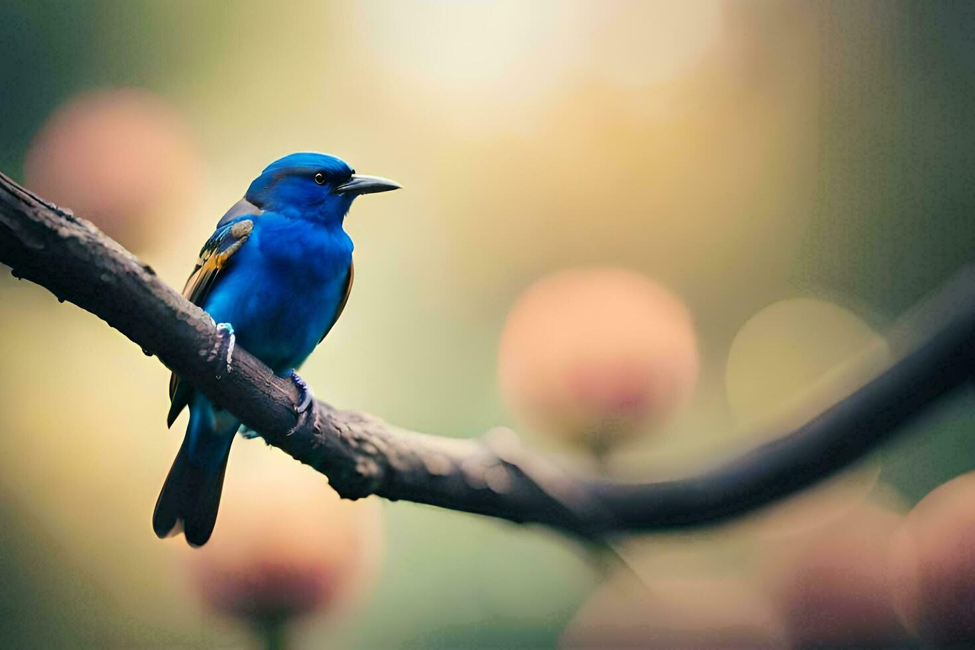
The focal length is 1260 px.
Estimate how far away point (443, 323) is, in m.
0.47
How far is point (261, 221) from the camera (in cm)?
39.6
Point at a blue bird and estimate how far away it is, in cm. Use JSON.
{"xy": [263, 308], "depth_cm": 38.1}
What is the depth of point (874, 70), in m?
0.51
